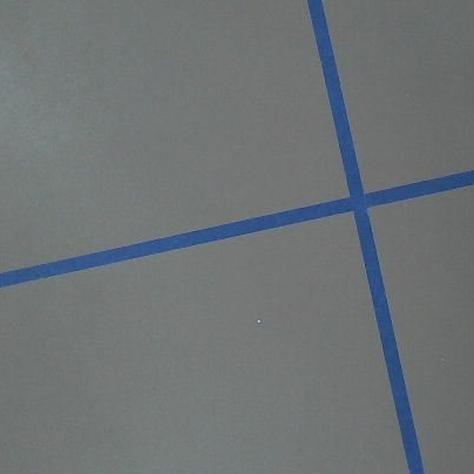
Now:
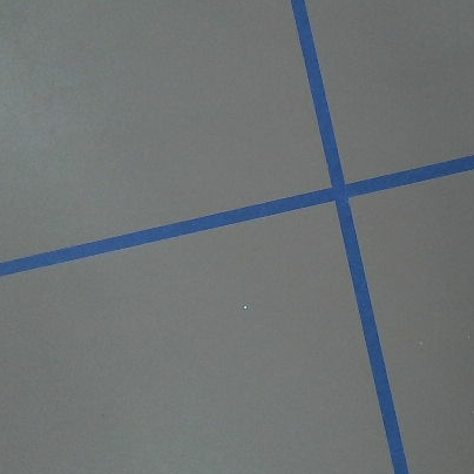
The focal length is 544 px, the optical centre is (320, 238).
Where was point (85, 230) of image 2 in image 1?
[91, 240]
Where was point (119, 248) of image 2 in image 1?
[127, 258]
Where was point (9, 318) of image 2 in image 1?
[13, 331]
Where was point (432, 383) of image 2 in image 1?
[453, 401]
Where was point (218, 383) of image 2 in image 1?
[231, 399]
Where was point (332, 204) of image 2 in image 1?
[350, 214]
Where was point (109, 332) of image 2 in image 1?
[117, 346]
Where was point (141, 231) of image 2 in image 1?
[150, 241]
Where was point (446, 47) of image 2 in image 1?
[470, 51]
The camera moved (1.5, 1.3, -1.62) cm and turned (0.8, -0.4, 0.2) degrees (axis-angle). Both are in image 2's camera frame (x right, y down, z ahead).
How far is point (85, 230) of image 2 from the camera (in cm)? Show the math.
In image 1: (91, 240)
Lens distortion: small
With the camera's turn undone = (91, 240) rotated by (-0.8, 0.4, -0.2) degrees = (95, 248)
Parallax in y = 248 − 230 = 18 px
Pixels from centre = 248 − 238 = 10 px
Depth = (focal length × move down − pixels from centre × move ahead) / parallax = (544 × 1.3 − 10 × (-1.62)) / 18 = (707.2 − (-16.2)) / 18 = 723.4 / 18 = 40.2 cm
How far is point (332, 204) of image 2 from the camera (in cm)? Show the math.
In image 1: (350, 214)
Lens distortion: small
With the camera's turn undone = (350, 214) rotated by (-0.8, 0.4, -0.2) degrees = (354, 221)
Parallax in x = 354 − 332 = 22 px
Pixels from centre = 354 − 320 = 34 px
Depth = (focal length × move right − pixels from centre × move ahead) / parallax = (544 × 1.5 − 34 × (-1.62)) / 22 = (816 − (-55.08)) / 22 = 871.08 / 22 = 39.6 cm
